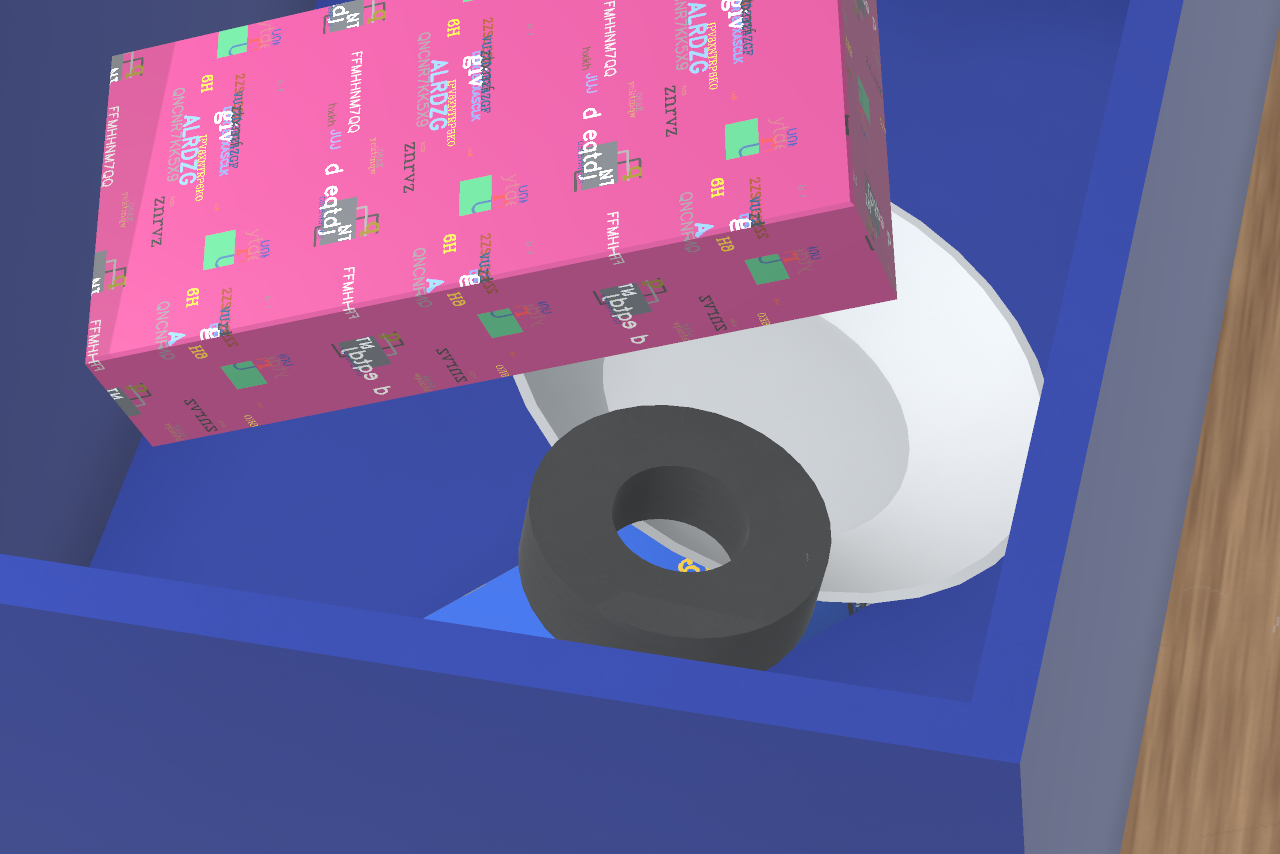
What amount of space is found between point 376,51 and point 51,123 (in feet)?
0.453

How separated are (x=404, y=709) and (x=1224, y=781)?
280 millimetres

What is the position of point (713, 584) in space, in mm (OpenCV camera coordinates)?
(17, 35, 776)

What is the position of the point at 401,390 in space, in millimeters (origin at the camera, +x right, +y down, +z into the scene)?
(-53, -8, 765)

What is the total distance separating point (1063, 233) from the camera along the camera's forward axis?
0.972 m

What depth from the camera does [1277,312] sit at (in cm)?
95.1

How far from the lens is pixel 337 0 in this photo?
41.65 inches

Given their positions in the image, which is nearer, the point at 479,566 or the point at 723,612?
the point at 723,612

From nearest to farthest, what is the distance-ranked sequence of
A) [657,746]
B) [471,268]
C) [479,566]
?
[657,746], [471,268], [479,566]

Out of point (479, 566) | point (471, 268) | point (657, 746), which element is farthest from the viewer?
point (479, 566)

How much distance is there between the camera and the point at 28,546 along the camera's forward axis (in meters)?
0.901

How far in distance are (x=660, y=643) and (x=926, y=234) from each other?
18.9 cm

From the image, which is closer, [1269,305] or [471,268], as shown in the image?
[471,268]

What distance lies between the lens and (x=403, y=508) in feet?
3.092

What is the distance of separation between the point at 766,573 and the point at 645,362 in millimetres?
109

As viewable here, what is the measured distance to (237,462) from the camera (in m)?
0.958

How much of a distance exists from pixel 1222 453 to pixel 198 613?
35.6 centimetres

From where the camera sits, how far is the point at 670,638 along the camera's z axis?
2.508ft

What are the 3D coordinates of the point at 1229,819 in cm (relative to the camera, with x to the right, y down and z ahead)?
(14.7, 9.8, 86.1)

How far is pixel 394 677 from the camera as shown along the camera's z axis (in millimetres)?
657

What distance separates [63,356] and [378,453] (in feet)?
0.315

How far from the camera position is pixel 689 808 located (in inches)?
26.40
